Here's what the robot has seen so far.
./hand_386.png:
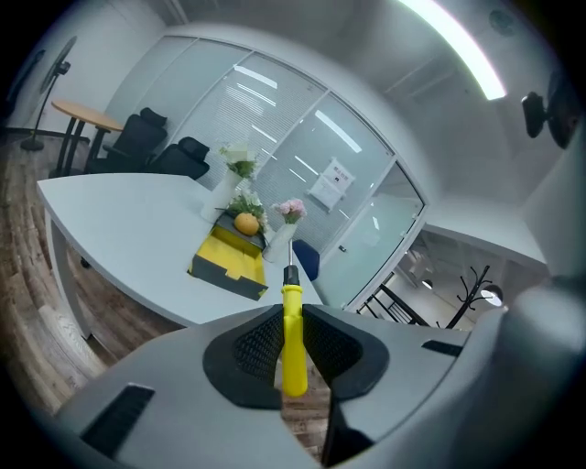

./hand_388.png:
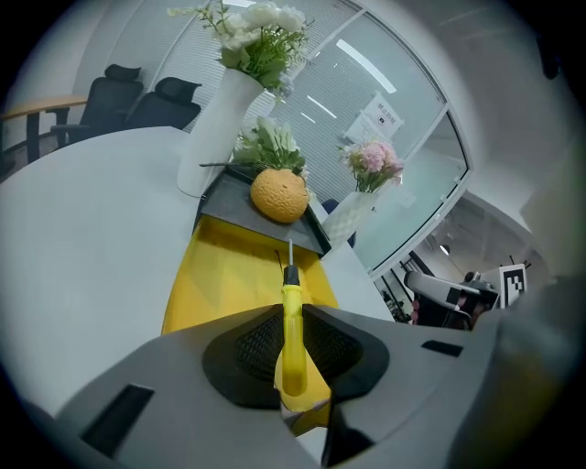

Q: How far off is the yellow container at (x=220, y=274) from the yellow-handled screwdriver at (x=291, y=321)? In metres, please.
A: 0.109
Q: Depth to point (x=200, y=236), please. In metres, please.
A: 0.175
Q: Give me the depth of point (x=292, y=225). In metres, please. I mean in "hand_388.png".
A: 0.242
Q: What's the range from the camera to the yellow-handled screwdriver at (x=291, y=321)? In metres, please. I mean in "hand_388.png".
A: 0.101
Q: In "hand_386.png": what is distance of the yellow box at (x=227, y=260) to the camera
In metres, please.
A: 0.406
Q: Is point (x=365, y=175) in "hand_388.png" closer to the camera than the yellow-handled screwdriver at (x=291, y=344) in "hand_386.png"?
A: No
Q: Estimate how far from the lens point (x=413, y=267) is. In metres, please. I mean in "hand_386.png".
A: 3.310
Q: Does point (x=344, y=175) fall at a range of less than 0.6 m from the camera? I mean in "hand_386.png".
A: No
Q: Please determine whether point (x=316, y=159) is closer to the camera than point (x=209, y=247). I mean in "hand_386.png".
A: No
